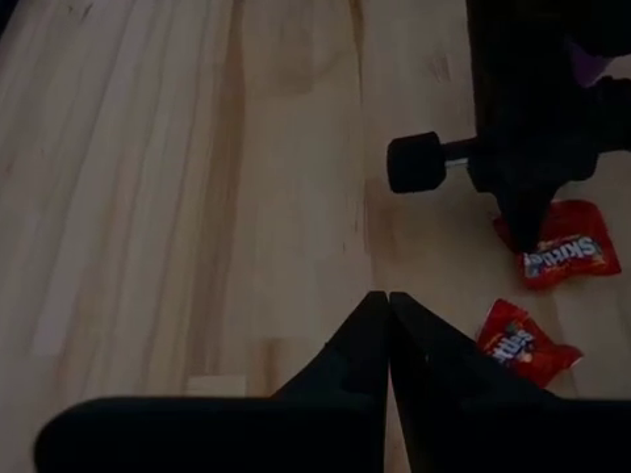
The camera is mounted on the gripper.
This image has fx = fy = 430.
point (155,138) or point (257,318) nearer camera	Point (257,318)
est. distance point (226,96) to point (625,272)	39 centimeters
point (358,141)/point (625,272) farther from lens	Point (358,141)
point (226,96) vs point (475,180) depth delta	14 centimeters
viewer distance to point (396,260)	33 centimeters
